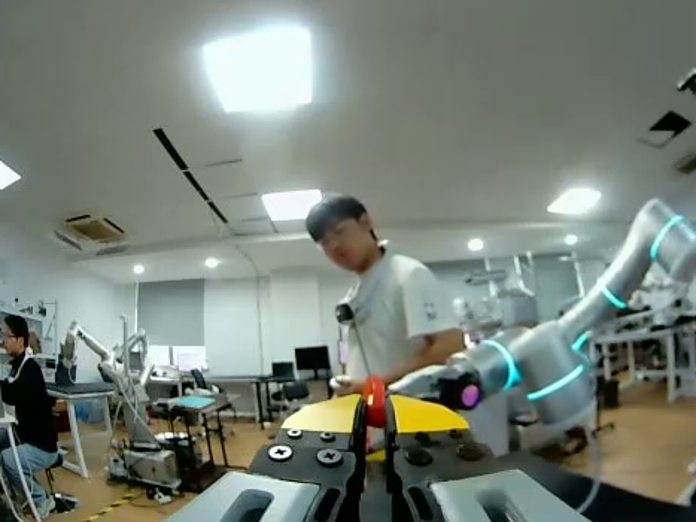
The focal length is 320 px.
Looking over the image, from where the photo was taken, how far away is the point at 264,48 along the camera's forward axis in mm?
1333

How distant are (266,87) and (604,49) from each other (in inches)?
86.72

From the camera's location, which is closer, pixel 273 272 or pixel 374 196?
pixel 374 196

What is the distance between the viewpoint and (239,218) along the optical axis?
3.438 m

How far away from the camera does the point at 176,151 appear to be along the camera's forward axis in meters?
2.123

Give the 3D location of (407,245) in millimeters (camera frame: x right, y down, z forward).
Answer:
(877, -231, 4607)

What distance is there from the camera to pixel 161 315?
514.1 centimetres

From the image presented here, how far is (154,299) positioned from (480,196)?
5.754m

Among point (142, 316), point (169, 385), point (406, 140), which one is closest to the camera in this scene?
point (406, 140)

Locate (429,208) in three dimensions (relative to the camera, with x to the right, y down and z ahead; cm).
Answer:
(97.2, -63.5, 364.8)

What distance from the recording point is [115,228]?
3.122m

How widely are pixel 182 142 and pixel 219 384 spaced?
4124mm

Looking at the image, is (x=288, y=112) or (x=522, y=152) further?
(x=522, y=152)

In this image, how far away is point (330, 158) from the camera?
2.544 m

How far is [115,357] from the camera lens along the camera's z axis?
2.368 meters

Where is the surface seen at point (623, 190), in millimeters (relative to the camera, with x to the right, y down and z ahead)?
(3939, -1048, 3183)

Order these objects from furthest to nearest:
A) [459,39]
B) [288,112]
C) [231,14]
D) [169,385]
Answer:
[169,385]
[288,112]
[459,39]
[231,14]

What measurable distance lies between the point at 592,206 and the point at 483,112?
3183 mm

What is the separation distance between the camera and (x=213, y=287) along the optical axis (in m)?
5.263

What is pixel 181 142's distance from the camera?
6.697ft

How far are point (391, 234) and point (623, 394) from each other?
3730 millimetres

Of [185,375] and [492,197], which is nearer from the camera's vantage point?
[492,197]

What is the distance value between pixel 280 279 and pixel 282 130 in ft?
11.274
